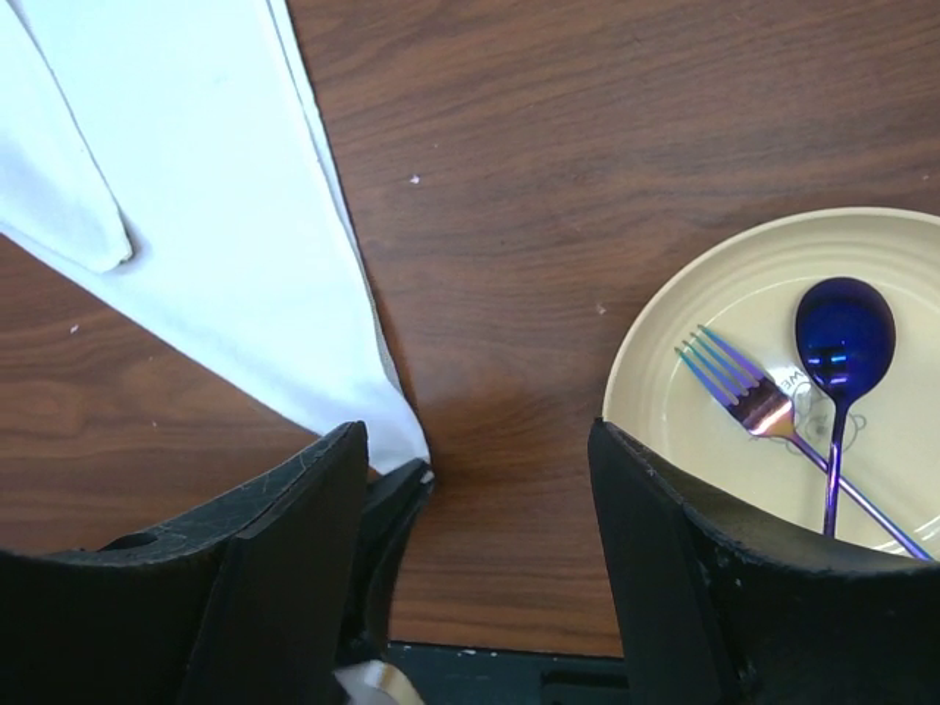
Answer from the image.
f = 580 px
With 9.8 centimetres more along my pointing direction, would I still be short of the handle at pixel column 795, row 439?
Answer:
No
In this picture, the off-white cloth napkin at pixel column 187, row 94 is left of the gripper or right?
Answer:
I'm going with left.
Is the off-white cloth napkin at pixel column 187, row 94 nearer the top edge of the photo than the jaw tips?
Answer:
Yes.
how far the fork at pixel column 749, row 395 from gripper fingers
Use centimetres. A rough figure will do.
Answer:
About 17 centimetres straight-line.
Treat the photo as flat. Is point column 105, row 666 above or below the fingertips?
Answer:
Point column 105, row 666 appears below the fingertips in the photo.
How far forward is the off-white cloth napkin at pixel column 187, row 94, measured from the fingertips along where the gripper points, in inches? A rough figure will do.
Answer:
About 10 inches along the axis.
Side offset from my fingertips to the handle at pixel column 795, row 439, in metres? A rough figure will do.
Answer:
Something like 0.14 metres right.
